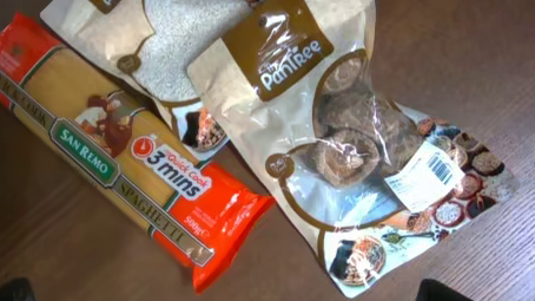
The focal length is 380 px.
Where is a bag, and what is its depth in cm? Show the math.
Pixel: (377, 176)
Edge pixels: (261, 4), (433, 245)
Size in the image = sqrt((433 - 261)^2 + (245 - 4)^2) = 296 px
Actual size ≈ 22.7 cm
Distance from the camera = focal length * actual size / size in the image = 380 * 22.7 / 296 = 29.1 cm
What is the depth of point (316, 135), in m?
0.297
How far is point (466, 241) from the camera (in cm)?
29.8
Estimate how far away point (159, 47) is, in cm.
35.3
